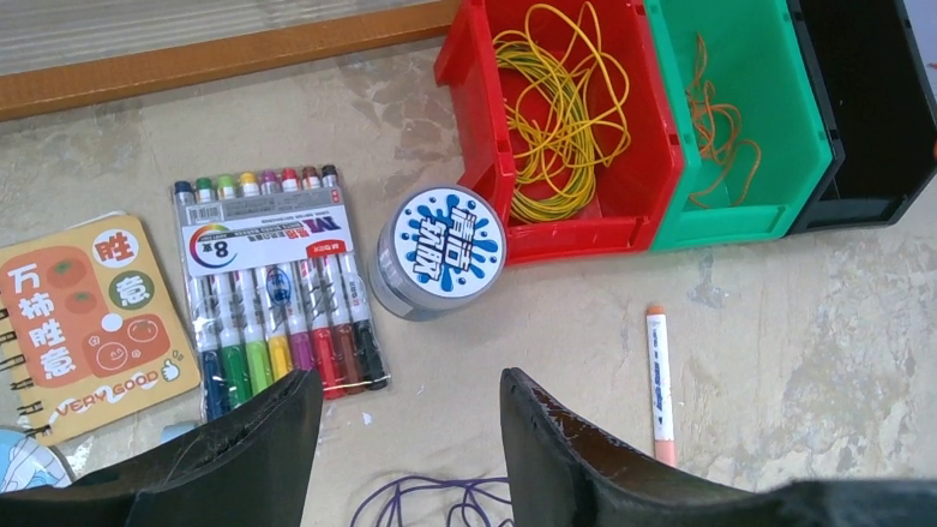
Would it be wrong to say the gripper is to the right of the orange spiral notebook in the wrist camera image?

no

If the robot kept only the right half of the image, would the part of the green bin at (758, 77) still be visible?

yes

